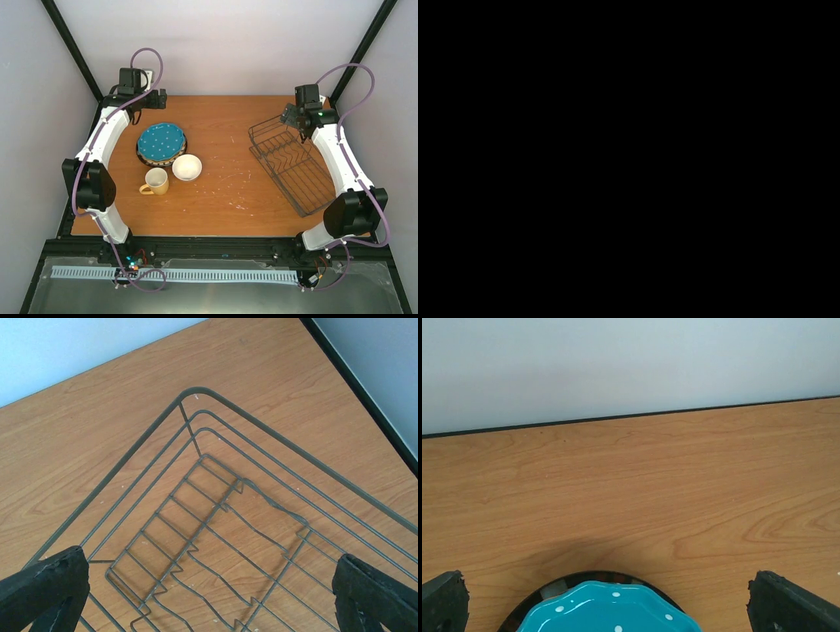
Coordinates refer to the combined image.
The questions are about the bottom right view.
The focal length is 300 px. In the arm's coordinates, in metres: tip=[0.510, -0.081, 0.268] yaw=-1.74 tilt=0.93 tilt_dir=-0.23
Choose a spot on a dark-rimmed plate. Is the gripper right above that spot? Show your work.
Dark-rimmed plate: pixel (549, 593)
Spot straight below the gripper: (592, 623)
Gap right in the picture ≈ -0.044 m
Gap up in the picture ≈ 0.029 m
Picture right, in the arm's axes = (cos(yaw), sin(yaw)) = (cos(-1.74), sin(-1.74)) = (-0.168, -0.986)
Picture up, in the arm's axes = (-sin(yaw), cos(yaw)) = (0.986, -0.168)
Move = gap right × picture right + gap up × picture up = -0.044 × (-0.168, -0.986) + 0.029 × (0.986, -0.168) = (0.036, 0.039) m
Goal = tip + move = (0.510, -0.081) + (0.036, 0.039) = (0.546, -0.042) m
Distance to move = √(0.036² + 0.039²) = 0.053 m
Lined up (within 0.02 m)? 0.053 ≥ 0.02, so no
